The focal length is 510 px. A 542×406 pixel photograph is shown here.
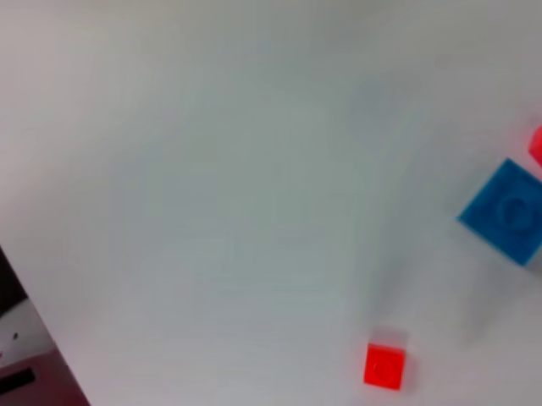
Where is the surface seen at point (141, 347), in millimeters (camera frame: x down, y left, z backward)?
(67, 64, -243)

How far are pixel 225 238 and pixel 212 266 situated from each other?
0.047ft

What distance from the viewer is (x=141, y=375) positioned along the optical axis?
0.796ft

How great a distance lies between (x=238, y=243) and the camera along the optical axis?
0.786 feet

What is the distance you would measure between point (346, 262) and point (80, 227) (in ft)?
0.43

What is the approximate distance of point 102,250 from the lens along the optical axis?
25.0 centimetres

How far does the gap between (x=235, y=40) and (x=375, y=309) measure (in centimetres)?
14.2

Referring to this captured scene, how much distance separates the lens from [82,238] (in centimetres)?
25.2

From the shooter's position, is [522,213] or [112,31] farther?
[112,31]

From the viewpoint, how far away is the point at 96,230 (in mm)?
251

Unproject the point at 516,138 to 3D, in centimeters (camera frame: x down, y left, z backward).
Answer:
(-2.9, -10.4, -22.4)

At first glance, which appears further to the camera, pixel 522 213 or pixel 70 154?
pixel 70 154

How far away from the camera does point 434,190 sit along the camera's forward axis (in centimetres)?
22.8

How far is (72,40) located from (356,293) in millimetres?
187

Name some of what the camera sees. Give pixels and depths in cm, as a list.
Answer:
- red square (385, 366): 22.3 cm

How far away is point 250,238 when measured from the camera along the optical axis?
23.9 cm

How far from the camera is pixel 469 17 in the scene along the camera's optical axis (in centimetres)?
23.1
